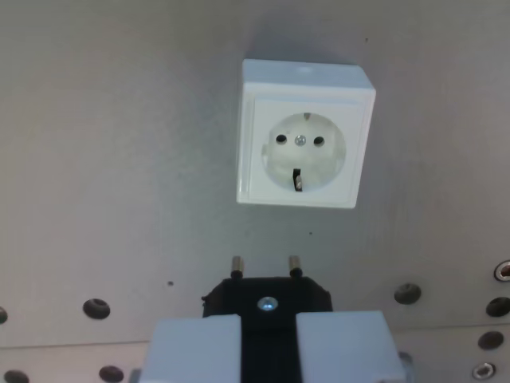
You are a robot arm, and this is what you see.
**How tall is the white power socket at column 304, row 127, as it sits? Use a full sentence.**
In this pose, the height of the white power socket at column 304, row 127 is 5.3 cm.

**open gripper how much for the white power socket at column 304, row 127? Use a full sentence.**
The span of the white power socket at column 304, row 127 from edge to edge is 5.8 cm.

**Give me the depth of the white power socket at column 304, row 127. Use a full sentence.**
The camera sees the white power socket at column 304, row 127 at a depth of 23.6 cm.

